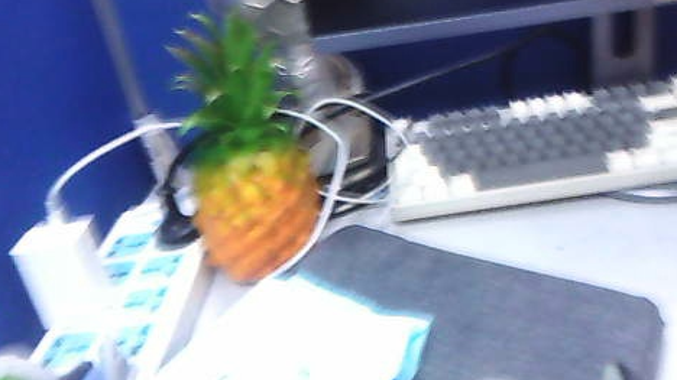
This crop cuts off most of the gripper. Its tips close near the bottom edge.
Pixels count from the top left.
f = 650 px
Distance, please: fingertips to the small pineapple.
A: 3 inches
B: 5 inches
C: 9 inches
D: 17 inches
D
